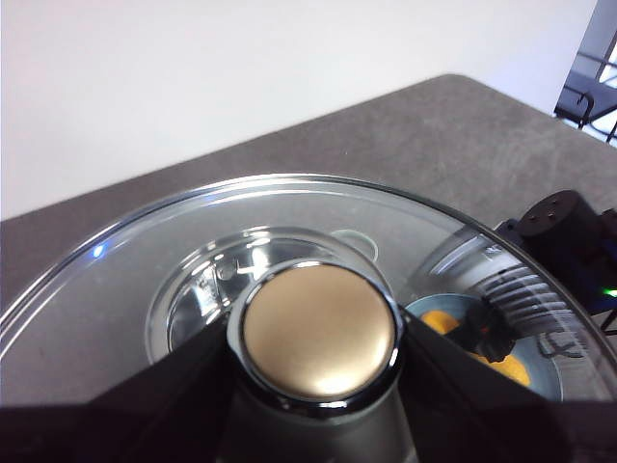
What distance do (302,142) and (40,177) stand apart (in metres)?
0.47

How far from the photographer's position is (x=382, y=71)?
40.78 inches

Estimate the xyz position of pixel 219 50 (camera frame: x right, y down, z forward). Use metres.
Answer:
(-0.169, -0.319, 0.772)

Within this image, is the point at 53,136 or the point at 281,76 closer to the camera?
the point at 53,136

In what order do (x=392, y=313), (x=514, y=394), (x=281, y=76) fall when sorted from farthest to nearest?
1. (x=281, y=76)
2. (x=392, y=313)
3. (x=514, y=394)

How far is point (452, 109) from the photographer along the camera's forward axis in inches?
40.09

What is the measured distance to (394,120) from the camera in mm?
979

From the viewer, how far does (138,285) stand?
184mm

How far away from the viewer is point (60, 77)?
64.9 centimetres

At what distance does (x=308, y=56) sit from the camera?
0.89 meters

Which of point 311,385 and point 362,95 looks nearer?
point 311,385

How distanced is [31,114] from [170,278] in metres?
0.62

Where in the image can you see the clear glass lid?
(125,280)

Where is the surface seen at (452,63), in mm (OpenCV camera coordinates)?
(362, -447, 1164)

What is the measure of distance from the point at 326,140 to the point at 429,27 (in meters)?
0.40

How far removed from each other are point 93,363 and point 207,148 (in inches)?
29.20

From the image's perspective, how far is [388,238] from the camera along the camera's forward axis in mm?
207

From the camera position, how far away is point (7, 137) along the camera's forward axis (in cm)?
65.0
